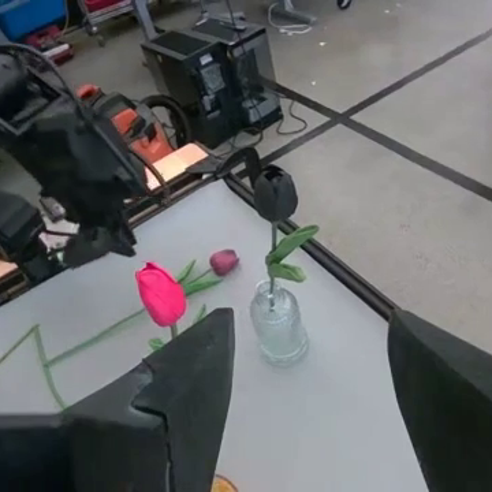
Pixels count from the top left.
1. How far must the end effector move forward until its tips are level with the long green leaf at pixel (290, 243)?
10.8 in
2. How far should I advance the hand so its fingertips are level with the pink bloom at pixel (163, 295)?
6.6 in
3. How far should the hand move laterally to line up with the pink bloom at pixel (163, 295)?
3.3 in left
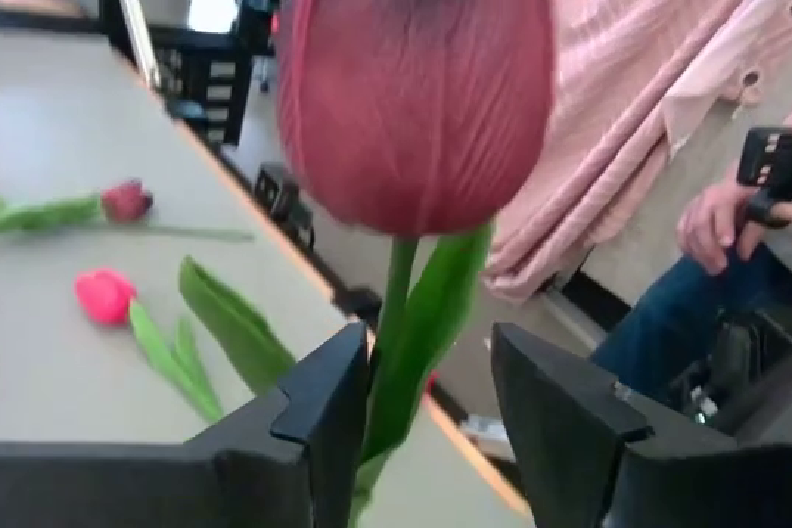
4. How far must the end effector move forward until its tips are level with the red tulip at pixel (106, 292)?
8.9 in
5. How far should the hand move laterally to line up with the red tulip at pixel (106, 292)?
8.6 in left
